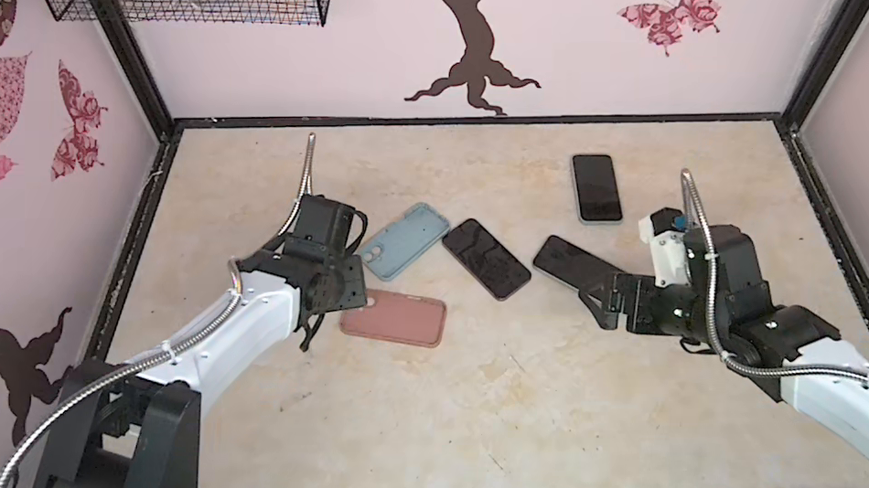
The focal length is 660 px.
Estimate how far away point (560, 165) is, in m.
1.17
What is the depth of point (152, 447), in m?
0.44
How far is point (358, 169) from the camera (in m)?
1.17
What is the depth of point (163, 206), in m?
1.11
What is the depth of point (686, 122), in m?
1.25
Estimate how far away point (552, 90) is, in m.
1.24
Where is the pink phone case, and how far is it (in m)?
(596, 196), 1.140 m
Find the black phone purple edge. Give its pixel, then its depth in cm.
(499, 280), 100.1 cm
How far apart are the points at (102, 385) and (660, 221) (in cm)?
58.8
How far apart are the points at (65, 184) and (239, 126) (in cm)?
33.8
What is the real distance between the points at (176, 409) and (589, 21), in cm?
92.2
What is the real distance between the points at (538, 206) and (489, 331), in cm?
25.0
